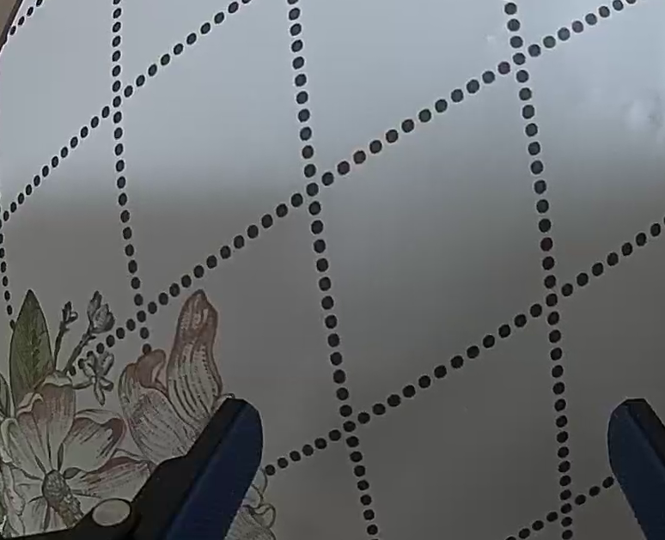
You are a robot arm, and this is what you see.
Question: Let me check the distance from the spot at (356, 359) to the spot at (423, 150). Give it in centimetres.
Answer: The distance of the spot at (356, 359) from the spot at (423, 150) is about 6.8 cm.

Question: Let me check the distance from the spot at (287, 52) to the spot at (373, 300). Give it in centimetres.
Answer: The straight-line distance between the spot at (287, 52) and the spot at (373, 300) is 8.4 cm.

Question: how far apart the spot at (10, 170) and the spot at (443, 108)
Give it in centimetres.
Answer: A straight line from the spot at (10, 170) to the spot at (443, 108) would be 17.3 cm long.

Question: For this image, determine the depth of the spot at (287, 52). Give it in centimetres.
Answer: The camera is separated from the spot at (287, 52) by 16.0 cm.

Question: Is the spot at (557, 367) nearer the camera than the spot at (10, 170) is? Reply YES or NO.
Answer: YES.

